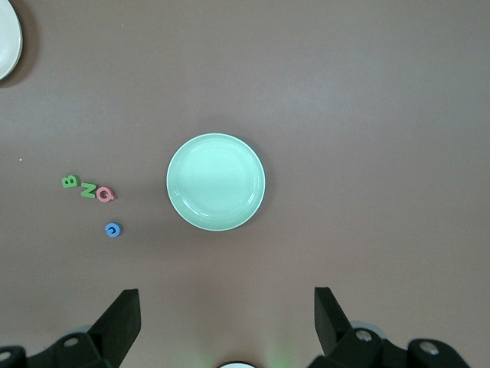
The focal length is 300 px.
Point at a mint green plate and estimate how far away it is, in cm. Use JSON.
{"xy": [215, 174], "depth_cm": 61.3}
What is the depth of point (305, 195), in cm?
61.7
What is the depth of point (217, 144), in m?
0.600
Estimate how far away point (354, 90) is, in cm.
57.9
